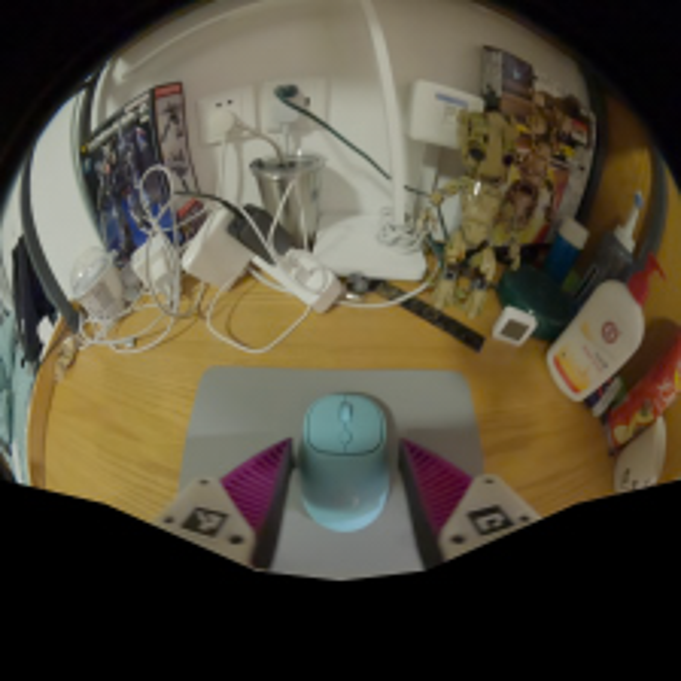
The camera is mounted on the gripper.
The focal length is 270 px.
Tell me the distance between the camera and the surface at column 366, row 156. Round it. Approx. 10 inches
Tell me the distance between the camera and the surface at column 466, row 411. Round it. Approx. 9 inches
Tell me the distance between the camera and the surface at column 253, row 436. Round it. Approx. 8 inches
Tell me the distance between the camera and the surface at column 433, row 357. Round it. Approx. 10 inches
